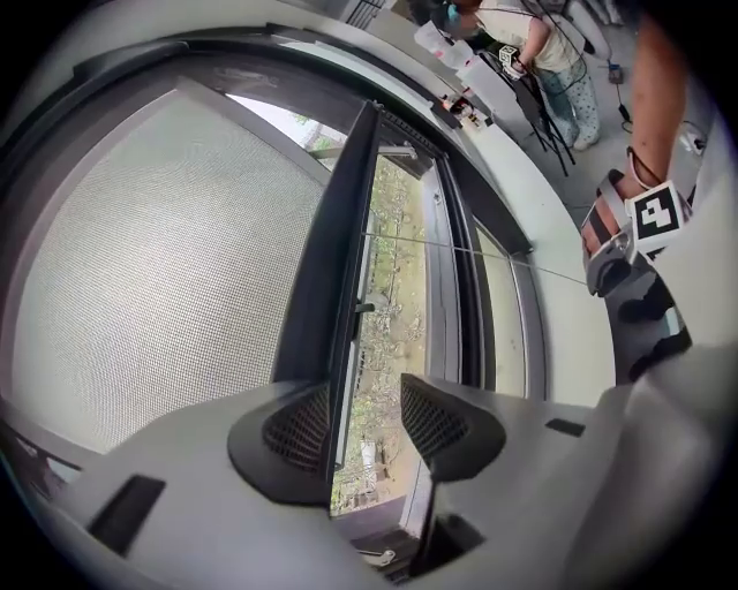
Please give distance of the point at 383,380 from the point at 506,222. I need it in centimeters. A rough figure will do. 146 centimeters
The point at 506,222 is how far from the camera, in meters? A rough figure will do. 0.57 meters
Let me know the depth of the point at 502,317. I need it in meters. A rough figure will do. 0.65 meters
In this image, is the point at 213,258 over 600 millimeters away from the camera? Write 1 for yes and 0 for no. 0
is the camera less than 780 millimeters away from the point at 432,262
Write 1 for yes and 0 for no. 1
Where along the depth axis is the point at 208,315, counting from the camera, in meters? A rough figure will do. 0.24 meters
